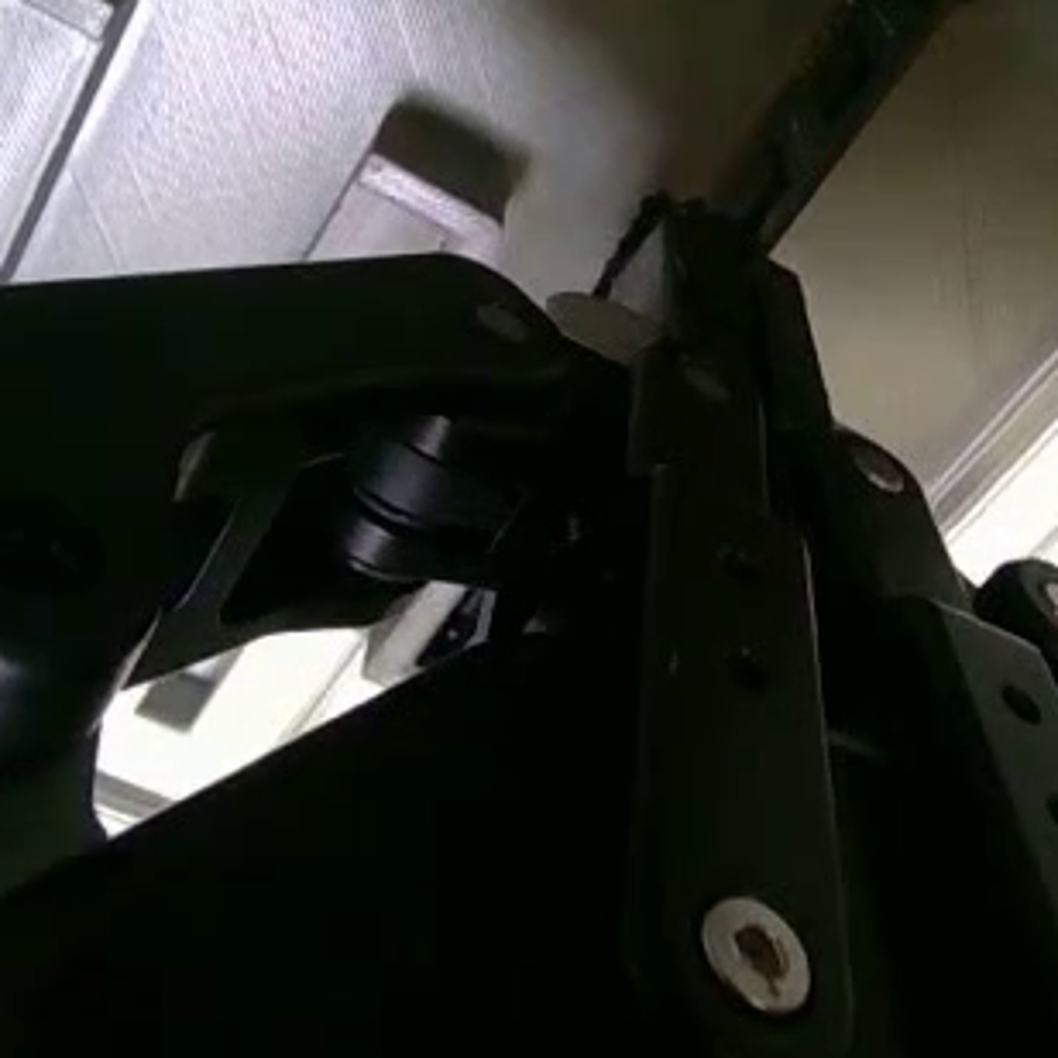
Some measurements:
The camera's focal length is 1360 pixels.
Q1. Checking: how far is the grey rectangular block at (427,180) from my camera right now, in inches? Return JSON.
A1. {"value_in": 6.0}

